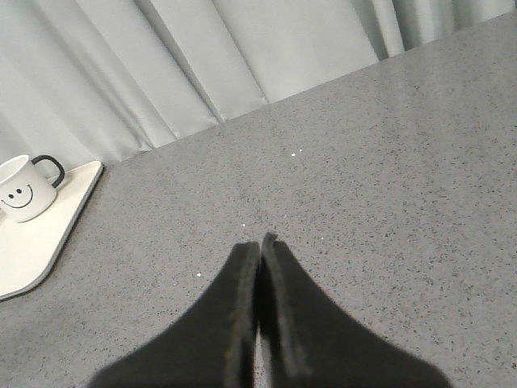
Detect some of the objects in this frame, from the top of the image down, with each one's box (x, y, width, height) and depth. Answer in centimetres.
1. white curtain: [0, 0, 515, 168]; 66.7 cm
2. white smiley face mug: [0, 155, 65, 67]; 69.0 cm
3. white tray: [0, 161, 103, 139]; 62.7 cm

